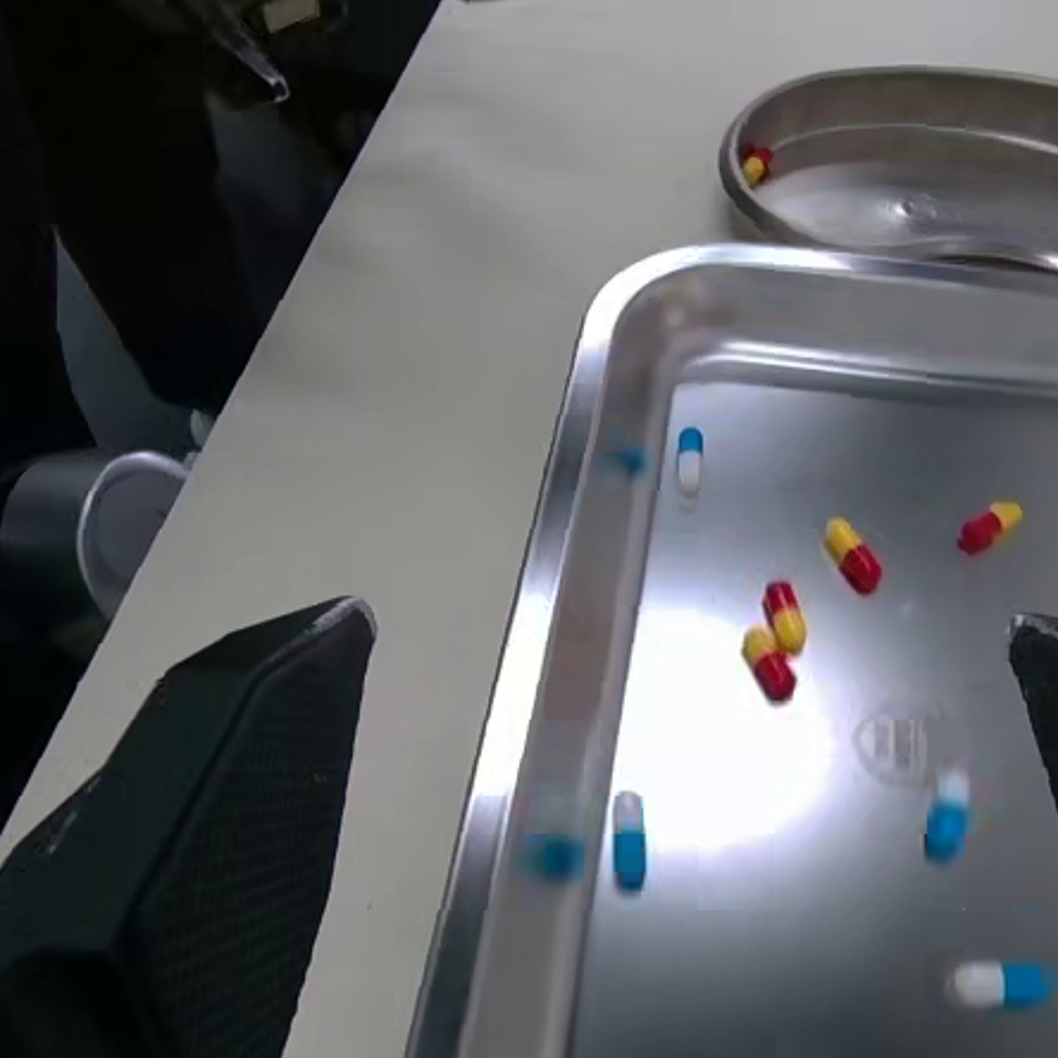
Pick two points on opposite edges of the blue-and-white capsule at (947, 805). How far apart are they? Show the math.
Real size ≈ 2.2 cm
Endpoints: (947, 770), (947, 861)
Size in pixels = 861 − 770 = 91 px
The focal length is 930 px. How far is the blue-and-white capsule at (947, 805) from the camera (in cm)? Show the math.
Distance from the camera = focal length × real size / size in pixels = 930 × 2.2 / 91 = 22.5 cm
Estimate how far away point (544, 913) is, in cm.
20.2
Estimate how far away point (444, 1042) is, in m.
0.172
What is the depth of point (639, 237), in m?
0.332
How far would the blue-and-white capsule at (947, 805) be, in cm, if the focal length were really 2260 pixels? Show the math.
Distance from the camera = focal length × real size / size in pixels = 2260 × 2.2 / 91 = 54.6 cm
